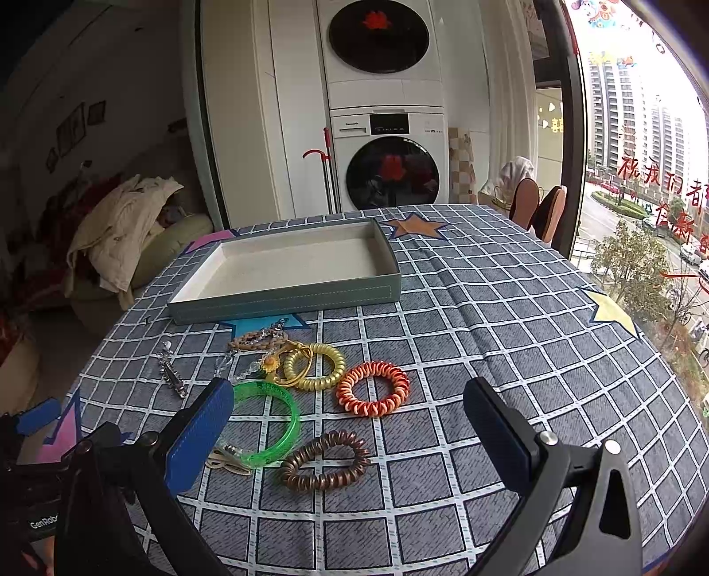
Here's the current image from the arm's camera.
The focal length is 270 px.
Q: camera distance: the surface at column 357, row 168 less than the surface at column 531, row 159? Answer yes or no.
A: No.
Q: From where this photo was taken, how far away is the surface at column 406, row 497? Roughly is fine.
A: 137 mm.
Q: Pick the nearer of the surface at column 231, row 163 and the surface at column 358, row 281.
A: The surface at column 358, row 281.
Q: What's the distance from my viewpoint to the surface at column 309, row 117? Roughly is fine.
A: 1187 mm.
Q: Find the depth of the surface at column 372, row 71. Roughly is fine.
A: 1000 mm.
